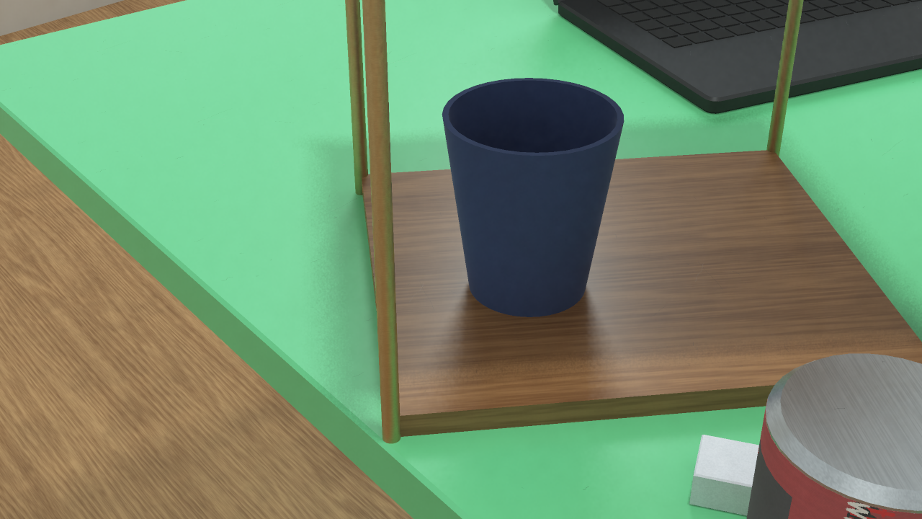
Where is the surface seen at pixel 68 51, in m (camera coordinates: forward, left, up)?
(0.910, 0.298, 0.158)

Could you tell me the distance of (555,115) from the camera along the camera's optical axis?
0.60 m

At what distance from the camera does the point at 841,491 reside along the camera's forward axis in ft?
1.14

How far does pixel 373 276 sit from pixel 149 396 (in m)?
1.25

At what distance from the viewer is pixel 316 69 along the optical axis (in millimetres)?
880

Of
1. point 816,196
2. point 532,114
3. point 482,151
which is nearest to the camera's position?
point 482,151

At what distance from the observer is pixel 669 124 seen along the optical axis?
800 millimetres

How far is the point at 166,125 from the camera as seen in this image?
79.9 centimetres

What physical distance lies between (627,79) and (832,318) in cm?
32.5

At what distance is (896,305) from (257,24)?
0.56 metres

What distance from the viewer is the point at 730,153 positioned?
2.419 feet

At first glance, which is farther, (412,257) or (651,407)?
(412,257)

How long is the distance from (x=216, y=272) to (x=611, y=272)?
8.32 inches

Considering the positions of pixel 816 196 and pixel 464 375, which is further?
pixel 816 196

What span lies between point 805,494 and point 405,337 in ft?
0.83

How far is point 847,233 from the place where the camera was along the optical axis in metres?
0.68

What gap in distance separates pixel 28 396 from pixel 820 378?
1.59 m

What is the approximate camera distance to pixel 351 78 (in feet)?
2.23

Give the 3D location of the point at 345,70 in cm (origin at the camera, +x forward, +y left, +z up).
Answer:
(87.9, 8.5, 13.9)

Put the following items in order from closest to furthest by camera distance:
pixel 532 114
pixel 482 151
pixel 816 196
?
1. pixel 482 151
2. pixel 532 114
3. pixel 816 196

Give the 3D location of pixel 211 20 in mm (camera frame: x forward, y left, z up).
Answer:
(965, 201, 192)

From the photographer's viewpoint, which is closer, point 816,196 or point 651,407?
point 651,407

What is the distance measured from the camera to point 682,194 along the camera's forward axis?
694 millimetres
